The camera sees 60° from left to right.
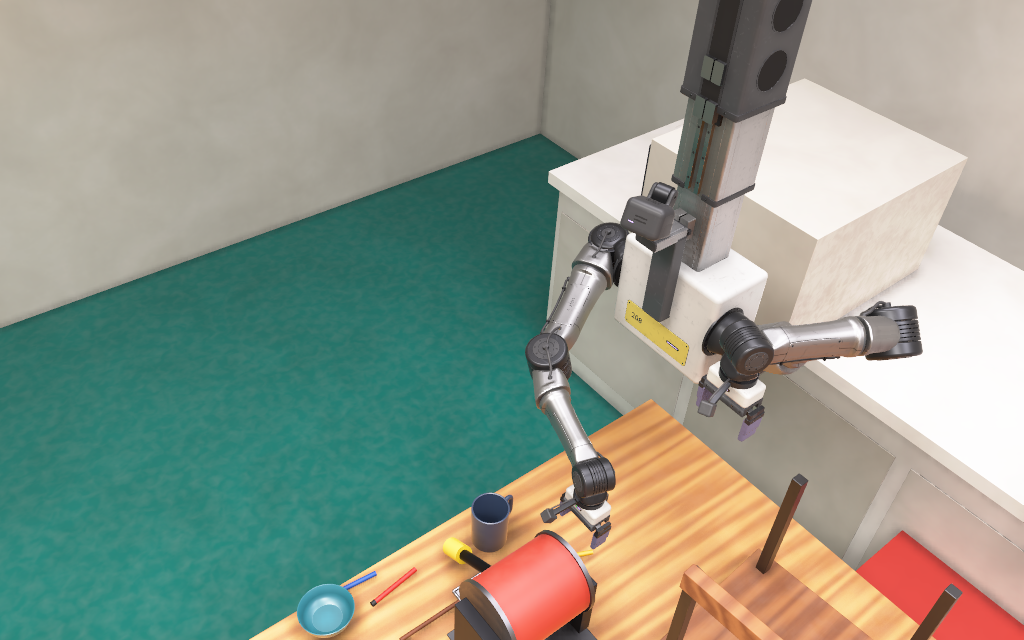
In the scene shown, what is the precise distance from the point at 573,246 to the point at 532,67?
1.845 meters

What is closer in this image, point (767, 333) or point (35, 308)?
point (767, 333)

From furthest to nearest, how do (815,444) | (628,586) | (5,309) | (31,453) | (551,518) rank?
(5,309)
(31,453)
(815,444)
(628,586)
(551,518)

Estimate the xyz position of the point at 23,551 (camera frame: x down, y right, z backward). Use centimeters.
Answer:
(76.6, -161.7, -292.3)

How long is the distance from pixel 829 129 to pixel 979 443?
39.79 inches

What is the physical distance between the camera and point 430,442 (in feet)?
11.020

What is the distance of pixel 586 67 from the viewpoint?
460.1cm

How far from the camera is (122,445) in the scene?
10.742ft

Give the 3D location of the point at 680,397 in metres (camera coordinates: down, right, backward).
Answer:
(0.278, 0.605, -3.170)

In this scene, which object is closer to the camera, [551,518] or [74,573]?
[551,518]

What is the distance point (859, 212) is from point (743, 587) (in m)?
1.040

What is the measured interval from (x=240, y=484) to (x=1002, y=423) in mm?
2449

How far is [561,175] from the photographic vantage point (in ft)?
10.491

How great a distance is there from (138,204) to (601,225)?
2.413m

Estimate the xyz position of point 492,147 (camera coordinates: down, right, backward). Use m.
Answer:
(-0.969, -0.109, -4.957)

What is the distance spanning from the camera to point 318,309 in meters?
3.894

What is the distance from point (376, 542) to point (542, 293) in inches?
58.63

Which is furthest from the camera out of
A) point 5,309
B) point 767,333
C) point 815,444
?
point 5,309

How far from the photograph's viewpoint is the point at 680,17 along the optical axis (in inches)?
156.33

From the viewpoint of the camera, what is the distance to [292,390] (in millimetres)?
3524

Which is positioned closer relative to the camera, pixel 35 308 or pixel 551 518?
pixel 551 518

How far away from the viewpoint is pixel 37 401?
11.200 ft

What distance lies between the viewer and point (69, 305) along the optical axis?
3.832 meters
